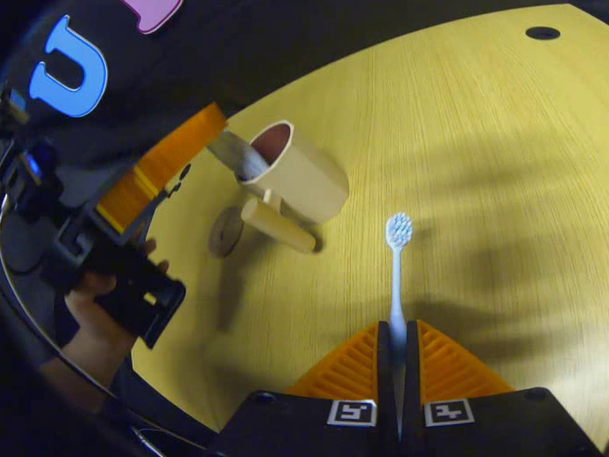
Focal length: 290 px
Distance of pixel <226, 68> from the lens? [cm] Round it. 49cm
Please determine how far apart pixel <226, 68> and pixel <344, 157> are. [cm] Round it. 38cm
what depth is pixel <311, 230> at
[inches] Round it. 13in
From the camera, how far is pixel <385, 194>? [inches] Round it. 11in
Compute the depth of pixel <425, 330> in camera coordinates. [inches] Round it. 5in
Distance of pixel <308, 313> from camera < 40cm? yes
